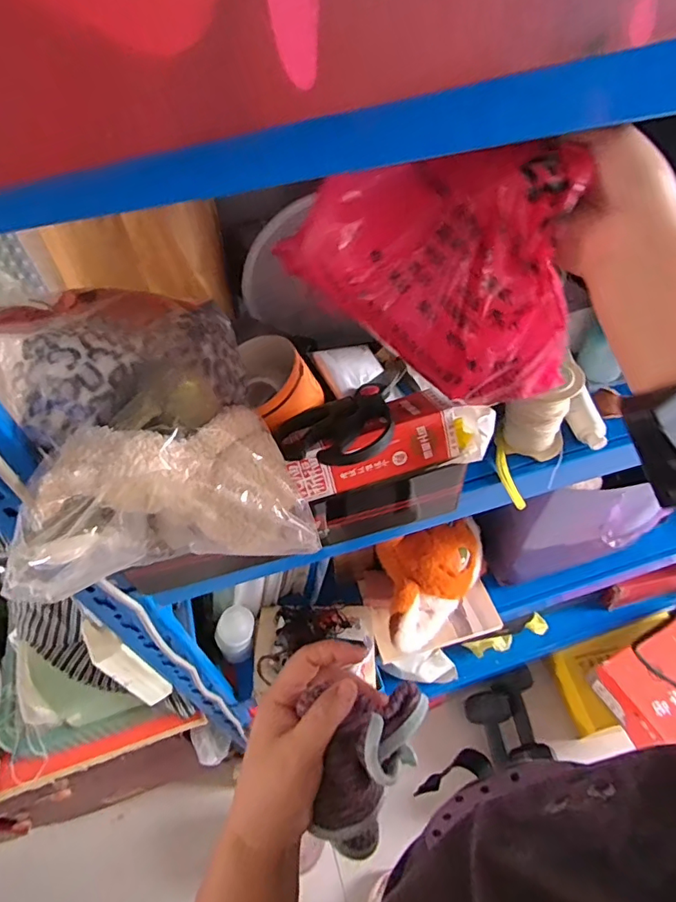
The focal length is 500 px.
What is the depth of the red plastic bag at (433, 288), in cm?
32.5
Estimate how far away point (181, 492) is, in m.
0.26
